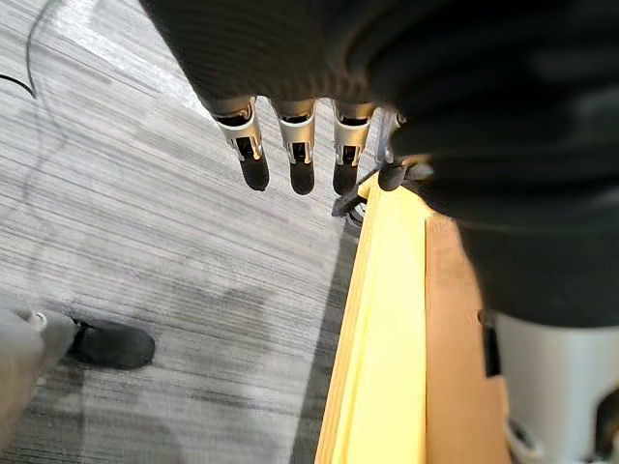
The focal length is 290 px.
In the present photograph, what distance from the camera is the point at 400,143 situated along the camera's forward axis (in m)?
0.068

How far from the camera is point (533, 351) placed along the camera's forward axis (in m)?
0.062

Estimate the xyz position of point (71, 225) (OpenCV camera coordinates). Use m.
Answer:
(-0.405, -0.025, 0.476)

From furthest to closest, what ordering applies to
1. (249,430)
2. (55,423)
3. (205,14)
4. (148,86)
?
(148,86), (249,430), (55,423), (205,14)

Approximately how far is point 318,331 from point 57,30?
0.785 metres

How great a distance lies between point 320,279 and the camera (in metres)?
0.662

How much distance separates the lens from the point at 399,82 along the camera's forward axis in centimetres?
5.7

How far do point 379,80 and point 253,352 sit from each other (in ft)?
1.847

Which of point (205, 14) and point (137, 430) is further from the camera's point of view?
point (137, 430)

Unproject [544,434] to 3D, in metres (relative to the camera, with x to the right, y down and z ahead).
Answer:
(0.049, 0.042, 0.064)

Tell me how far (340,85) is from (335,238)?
25.07 inches

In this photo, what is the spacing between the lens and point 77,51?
0.559 meters

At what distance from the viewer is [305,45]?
0.064 m

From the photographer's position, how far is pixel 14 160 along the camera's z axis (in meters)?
0.464

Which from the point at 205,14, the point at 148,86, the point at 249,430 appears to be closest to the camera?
the point at 205,14

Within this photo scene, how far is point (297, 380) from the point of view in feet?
1.883

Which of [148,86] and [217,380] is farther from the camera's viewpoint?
[148,86]

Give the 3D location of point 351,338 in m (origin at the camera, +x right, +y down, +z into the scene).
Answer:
(0.049, 0.150, 0.448)

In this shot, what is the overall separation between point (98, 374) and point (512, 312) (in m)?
0.564

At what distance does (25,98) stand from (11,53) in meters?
0.096

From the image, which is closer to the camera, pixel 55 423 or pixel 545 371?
pixel 545 371

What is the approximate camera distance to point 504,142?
49 mm

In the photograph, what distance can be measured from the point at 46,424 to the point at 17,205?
328 millimetres
